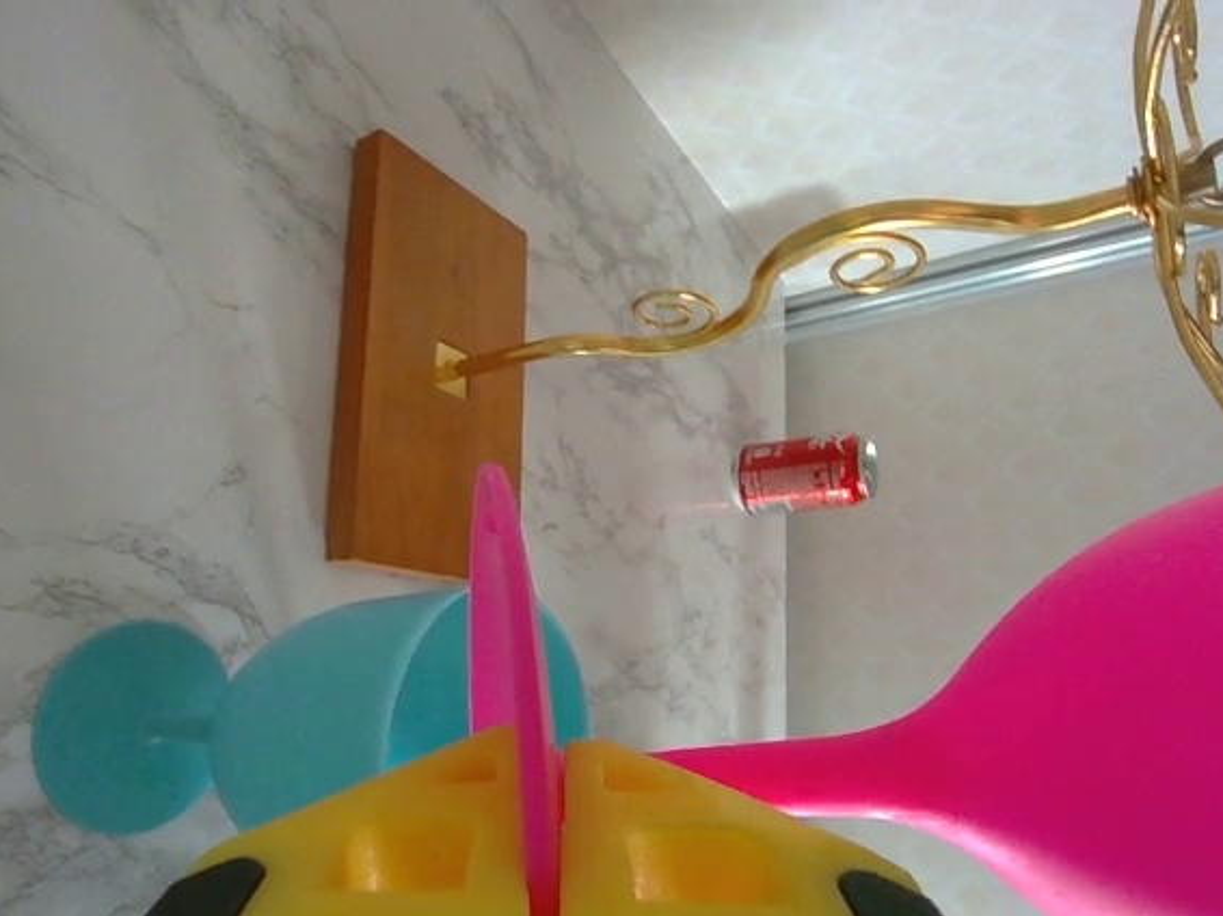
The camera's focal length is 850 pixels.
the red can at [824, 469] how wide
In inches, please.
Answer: 2.4
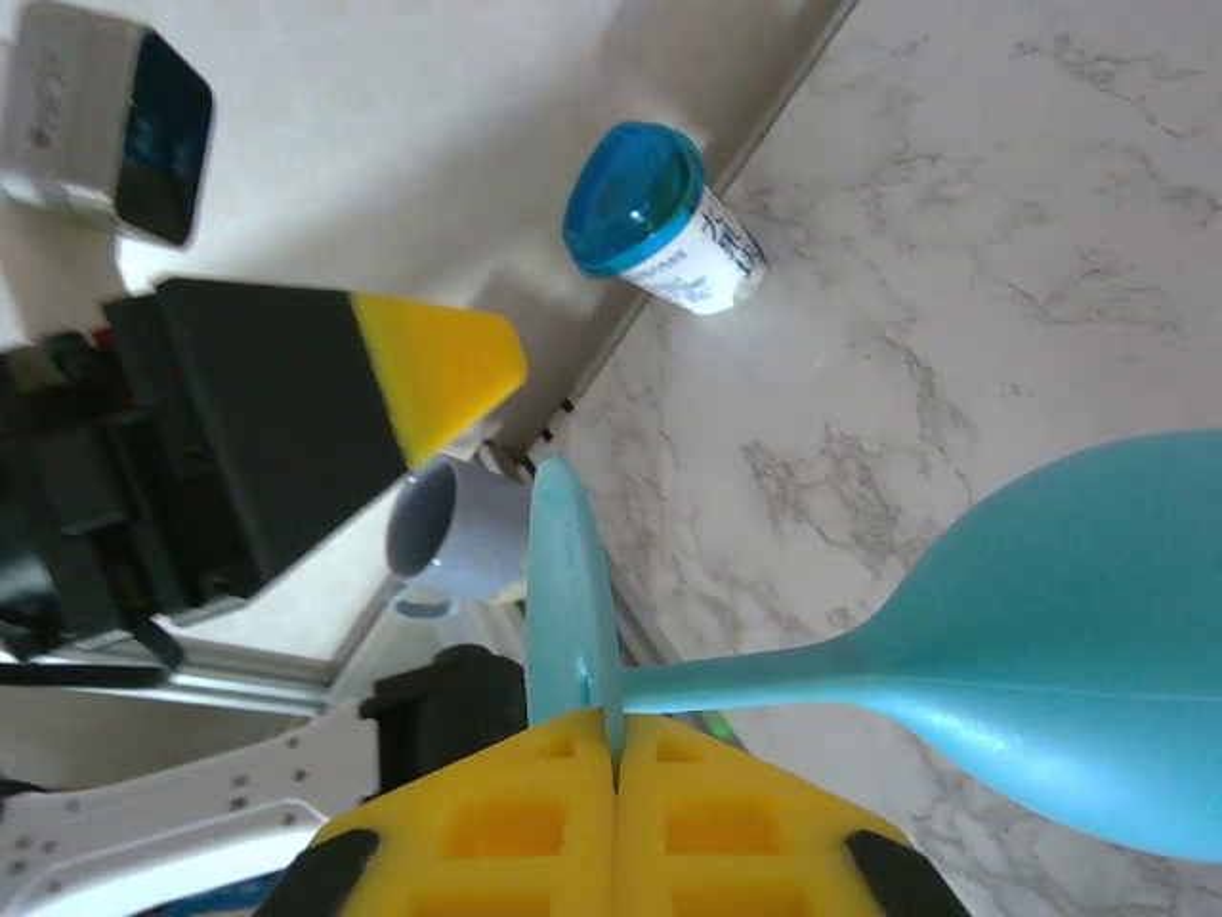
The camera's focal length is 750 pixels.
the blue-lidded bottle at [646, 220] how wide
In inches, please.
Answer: 4.6
